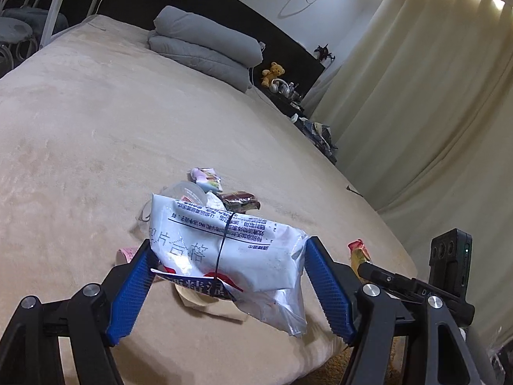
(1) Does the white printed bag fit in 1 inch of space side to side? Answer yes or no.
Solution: no
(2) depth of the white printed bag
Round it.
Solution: About 4 inches.
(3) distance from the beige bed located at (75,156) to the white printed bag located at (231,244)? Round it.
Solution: Best guess: 11 inches.
